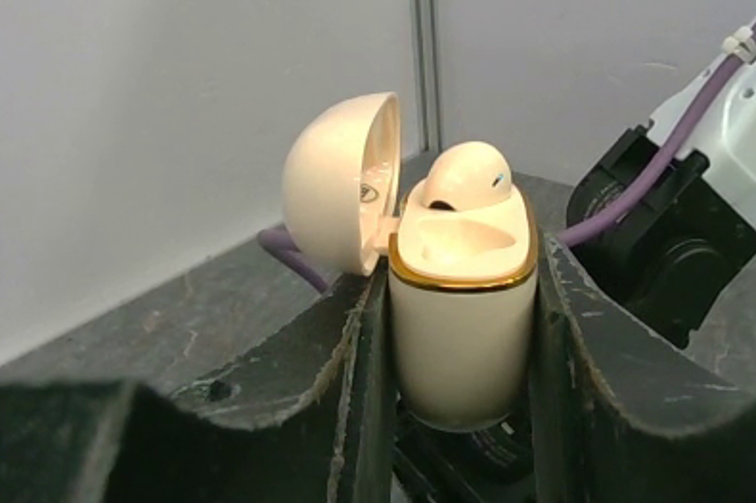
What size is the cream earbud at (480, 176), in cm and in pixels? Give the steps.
Real size ≈ 1.4 cm
Edge pixels: (427, 176), (510, 176)
Apparent size = 510 − 427 = 83 px
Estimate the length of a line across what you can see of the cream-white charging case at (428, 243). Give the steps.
Real size ≈ 5.2 cm
Edge pixels: (334, 105), (523, 382)
Apparent size = √((523 − 334)² + (382 − 105)²) = 335 px
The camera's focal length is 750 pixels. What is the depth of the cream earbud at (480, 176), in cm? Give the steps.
Distance from the camera = focal length × real size / apparent size = 750 × 1.4 / 83 = 12.7 cm
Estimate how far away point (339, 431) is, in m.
0.07
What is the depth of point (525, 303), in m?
0.11
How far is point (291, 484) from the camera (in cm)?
5.2
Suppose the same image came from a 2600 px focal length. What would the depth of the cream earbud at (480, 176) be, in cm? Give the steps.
Distance from the camera = focal length × real size / apparent size = 2600 × 1.4 / 83 = 43.9 cm
